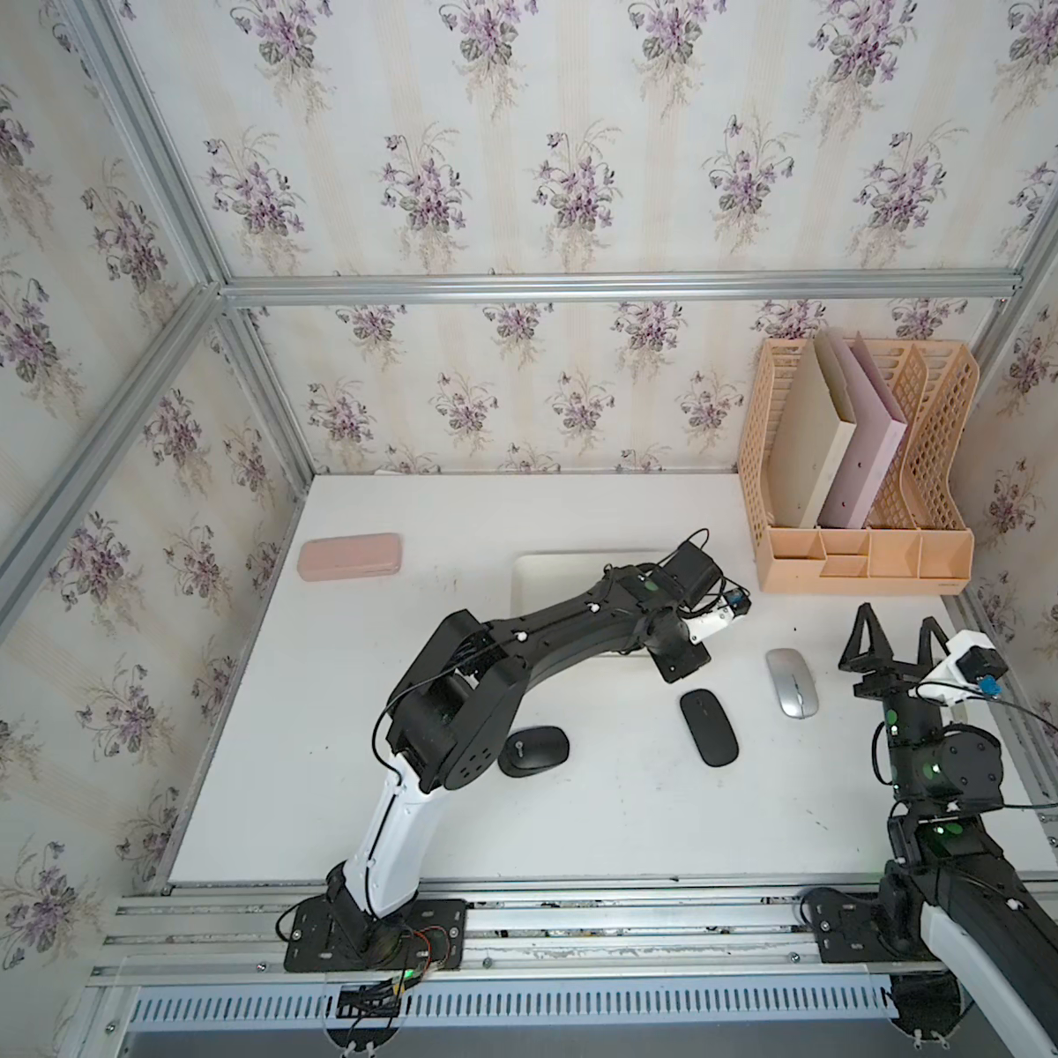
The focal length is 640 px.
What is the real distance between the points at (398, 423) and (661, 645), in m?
0.69
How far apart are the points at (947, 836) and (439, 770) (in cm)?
49.5
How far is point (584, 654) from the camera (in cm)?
61.6
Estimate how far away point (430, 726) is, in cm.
53.7
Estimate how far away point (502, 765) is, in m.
0.86
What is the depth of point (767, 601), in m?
1.04
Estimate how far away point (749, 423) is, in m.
1.19
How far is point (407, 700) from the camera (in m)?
0.56
